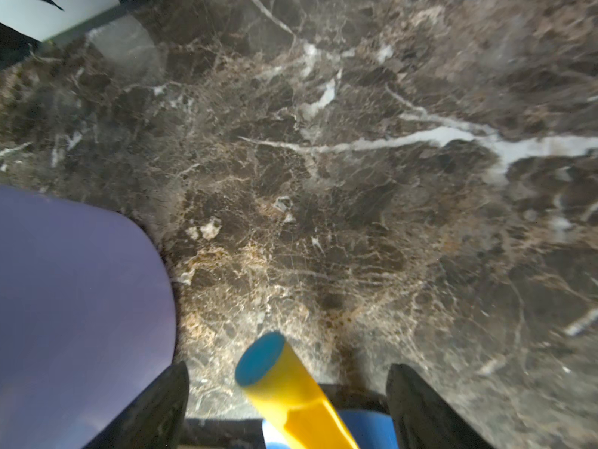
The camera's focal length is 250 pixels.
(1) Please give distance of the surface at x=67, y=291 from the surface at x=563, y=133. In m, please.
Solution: 0.234 m.
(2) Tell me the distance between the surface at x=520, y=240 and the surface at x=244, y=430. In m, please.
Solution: 0.184 m.
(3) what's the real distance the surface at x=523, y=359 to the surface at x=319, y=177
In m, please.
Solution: 0.130 m.
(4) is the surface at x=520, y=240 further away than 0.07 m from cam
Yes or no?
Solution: Yes.
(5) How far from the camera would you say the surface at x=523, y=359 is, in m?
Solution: 0.123 m.
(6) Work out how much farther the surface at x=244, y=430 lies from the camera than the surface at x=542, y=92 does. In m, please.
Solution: 0.030 m.
